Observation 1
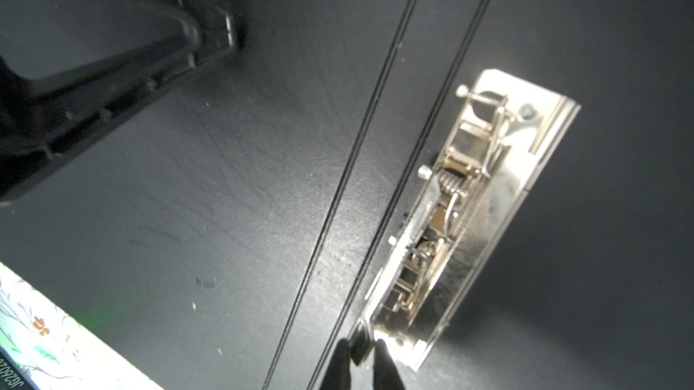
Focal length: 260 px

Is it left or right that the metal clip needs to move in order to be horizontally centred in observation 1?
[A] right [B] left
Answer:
B
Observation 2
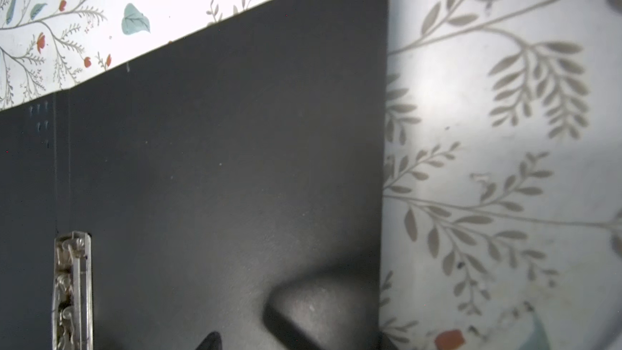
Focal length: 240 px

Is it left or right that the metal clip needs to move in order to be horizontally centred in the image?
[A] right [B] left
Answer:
A
